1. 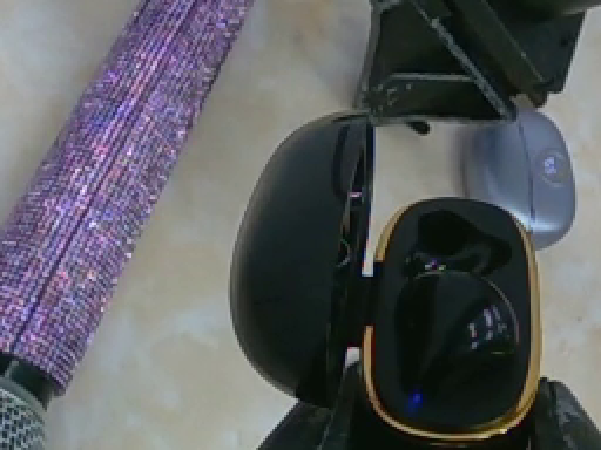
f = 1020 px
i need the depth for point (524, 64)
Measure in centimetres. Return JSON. {"estimate_cm": 33.9}
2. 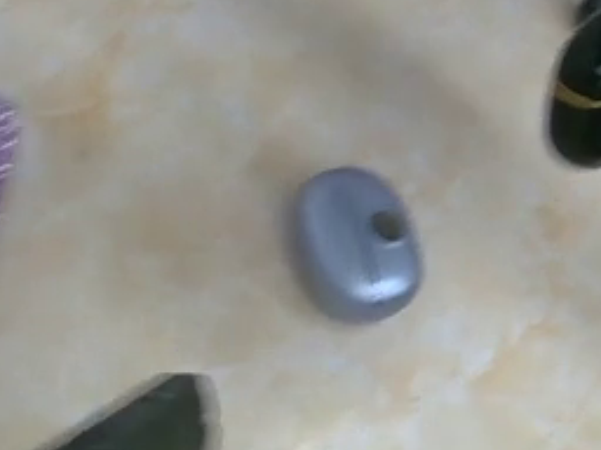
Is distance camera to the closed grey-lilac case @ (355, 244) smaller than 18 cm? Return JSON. {"estimate": false}
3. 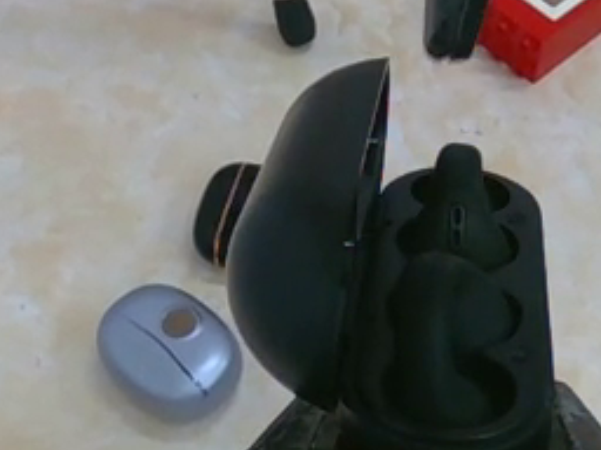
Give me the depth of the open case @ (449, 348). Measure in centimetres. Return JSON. {"estimate_cm": 11.1}
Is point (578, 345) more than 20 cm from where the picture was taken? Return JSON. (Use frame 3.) {"estimate": true}
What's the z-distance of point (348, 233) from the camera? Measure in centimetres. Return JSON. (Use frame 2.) {"estimate_cm": 39.5}
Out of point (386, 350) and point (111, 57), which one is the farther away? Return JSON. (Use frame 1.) {"estimate": "point (111, 57)"}
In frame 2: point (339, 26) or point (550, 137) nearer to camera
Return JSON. {"estimate": "point (550, 137)"}
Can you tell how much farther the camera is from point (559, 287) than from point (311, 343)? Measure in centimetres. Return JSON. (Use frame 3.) {"estimate_cm": 35.3}
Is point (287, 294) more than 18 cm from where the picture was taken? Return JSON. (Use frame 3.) {"estimate": false}
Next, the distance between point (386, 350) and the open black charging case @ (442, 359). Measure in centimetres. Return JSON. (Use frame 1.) {"estimate_cm": 0.7}
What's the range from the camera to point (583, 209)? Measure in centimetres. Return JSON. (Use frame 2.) {"estimate_cm": 46.5}
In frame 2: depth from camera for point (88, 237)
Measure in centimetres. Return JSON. {"estimate_cm": 39.4}
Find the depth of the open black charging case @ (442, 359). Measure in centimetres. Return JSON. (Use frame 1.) {"estimate_cm": 11.9}
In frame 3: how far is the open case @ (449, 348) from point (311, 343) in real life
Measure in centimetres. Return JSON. {"estimate_cm": 1.7}
